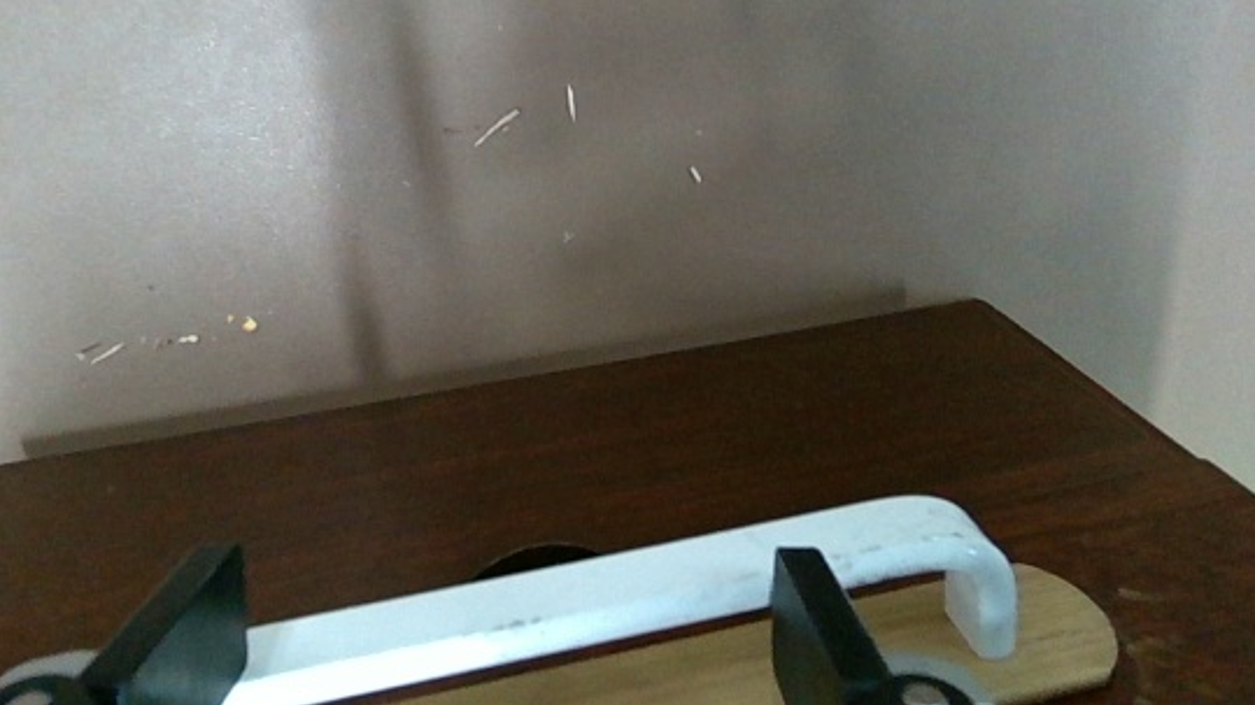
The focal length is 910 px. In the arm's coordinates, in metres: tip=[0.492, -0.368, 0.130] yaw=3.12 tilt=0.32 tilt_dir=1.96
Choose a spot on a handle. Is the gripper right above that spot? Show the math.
Handle: pixel (606, 594)
Going straight down, the gripper lands at: (509, 572)
Error right in the picture ≈ 0.016 m
Error up in the picture ≈ 0.001 m
Picture right, in the arm's axes = (cos(yaw), sin(yaw)) = (cos(3.12), sin(3.12)) = (-1.000, 0.022)
Picture up, in the arm's axes = (-sin(yaw), cos(yaw)) = (-0.022, -1.000)
Move = error right × picture right + error up × picture up = 0.016 × (-1.000, 0.022) + 0.001 × (-0.022, -1.000) = (-0.016, -0.001) m
Goal = tip + move = (0.492, -0.368) + (-0.016, -0.001) = (0.476, -0.369) m
Length of the move = √((-0.016)² + (-0.001)²) = 0.016 m
Lined up (within 0.02 m)? 0.016 < 0.02, so yes
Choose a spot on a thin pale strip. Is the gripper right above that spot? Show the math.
Thin pale strip: pixel (746, 696)
Going straight down, the gripper lands at: (509, 572)
Error right in the picture ≈ 0.043 m
Error up in the picture ≈ -0.026 m
Picture right, in the arm's axes = (cos(yaw), sin(yaw)) = (cos(3.12), sin(3.12)) = (-1.000, 0.022)
Picture up, in the arm's axes = (-sin(yaw), cos(yaw)) = (-0.022, -1.000)
Move = error right × picture right + error up × picture up = 0.043 × (-1.000, 0.022) + (-0.026) × (-0.022, -1.000) = (-0.042, 0.027) m
Goal = tip + move = (0.492, -0.368) + (-0.042, 0.027) = (0.450, -0.341) m
Length of the move = √((-0.042)² + 0.027²) = 0.050 m
Lined up (within 0.02 m)? 0.050 ≥ 0.02, so no
